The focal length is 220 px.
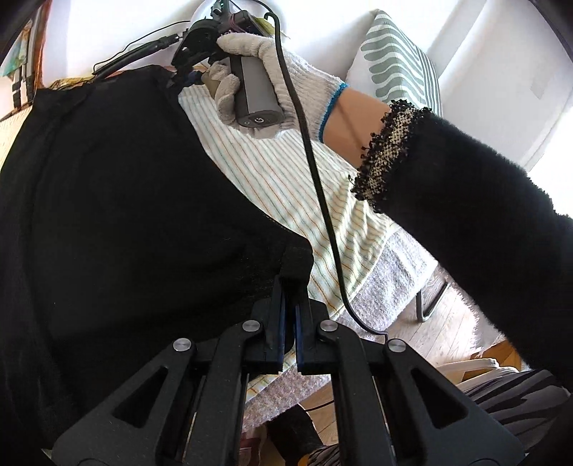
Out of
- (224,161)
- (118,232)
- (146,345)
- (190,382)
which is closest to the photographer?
(190,382)

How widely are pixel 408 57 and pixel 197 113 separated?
745 millimetres

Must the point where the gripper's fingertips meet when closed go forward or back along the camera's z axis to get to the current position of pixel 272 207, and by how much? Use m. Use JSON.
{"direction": "forward", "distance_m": 0.068}

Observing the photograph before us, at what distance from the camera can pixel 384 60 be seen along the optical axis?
488mm

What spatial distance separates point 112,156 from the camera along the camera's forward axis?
0.147 meters

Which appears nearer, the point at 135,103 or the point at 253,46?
the point at 253,46

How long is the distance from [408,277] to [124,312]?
0.257m

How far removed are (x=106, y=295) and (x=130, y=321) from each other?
23 mm

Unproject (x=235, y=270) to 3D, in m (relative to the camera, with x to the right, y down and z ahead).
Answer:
(-0.034, 0.026, 0.141)

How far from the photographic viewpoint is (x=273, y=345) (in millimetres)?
68

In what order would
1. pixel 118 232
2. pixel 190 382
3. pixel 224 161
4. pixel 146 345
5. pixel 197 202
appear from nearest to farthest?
pixel 190 382, pixel 146 345, pixel 118 232, pixel 197 202, pixel 224 161

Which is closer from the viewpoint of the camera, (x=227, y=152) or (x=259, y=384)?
(x=259, y=384)

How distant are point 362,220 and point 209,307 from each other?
174 millimetres

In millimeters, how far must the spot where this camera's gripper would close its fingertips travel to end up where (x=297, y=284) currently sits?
32

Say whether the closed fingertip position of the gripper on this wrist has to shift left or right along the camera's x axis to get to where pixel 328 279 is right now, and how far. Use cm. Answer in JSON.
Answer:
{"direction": "right", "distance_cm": 3.3}

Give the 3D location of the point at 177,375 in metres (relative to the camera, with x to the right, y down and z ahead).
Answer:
(-0.032, 0.042, 0.049)

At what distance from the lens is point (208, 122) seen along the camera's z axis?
0.784ft

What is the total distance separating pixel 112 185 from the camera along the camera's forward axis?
0.439ft

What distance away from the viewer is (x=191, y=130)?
202 millimetres

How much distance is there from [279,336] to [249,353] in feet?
0.044

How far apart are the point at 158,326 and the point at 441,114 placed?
1.196m

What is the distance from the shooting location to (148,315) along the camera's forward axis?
0.333 feet

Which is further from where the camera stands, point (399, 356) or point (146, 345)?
point (146, 345)

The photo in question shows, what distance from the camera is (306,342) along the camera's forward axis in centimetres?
6.9

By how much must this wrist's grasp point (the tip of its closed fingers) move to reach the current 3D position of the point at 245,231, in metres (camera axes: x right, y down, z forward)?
(-0.031, -0.034, 0.031)

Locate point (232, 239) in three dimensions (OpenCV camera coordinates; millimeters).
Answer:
(-39, 7, 153)

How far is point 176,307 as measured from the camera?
112 mm
